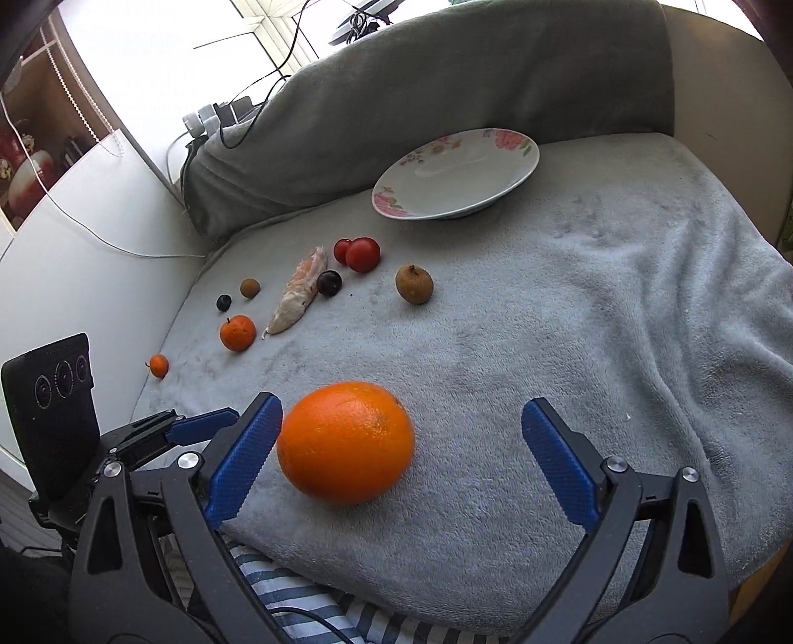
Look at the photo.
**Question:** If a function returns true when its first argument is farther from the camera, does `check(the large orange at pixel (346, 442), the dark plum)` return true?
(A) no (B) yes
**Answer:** (A)

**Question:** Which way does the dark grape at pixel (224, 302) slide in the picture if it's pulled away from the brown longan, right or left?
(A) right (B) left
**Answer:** (B)

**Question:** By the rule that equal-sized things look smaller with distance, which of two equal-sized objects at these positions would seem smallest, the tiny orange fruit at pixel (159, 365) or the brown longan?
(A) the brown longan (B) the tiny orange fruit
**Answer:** (B)

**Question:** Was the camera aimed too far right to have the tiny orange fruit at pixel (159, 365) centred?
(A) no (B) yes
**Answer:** (B)

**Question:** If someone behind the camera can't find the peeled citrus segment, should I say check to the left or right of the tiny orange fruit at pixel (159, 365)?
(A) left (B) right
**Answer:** (B)

